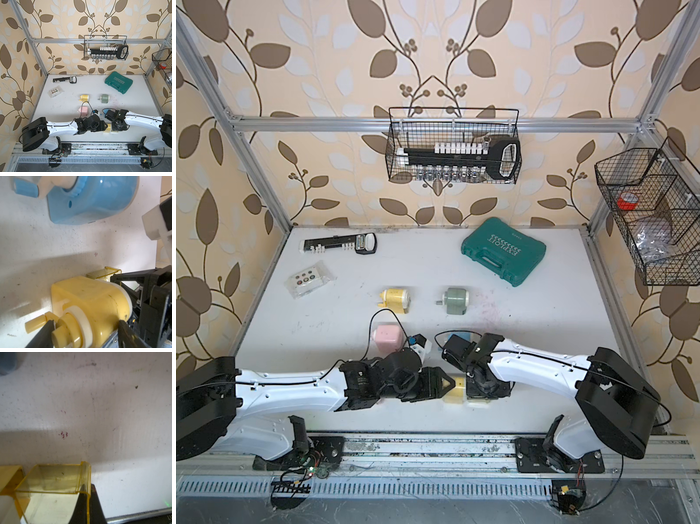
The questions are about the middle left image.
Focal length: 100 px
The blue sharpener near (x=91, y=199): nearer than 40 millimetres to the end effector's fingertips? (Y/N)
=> N.
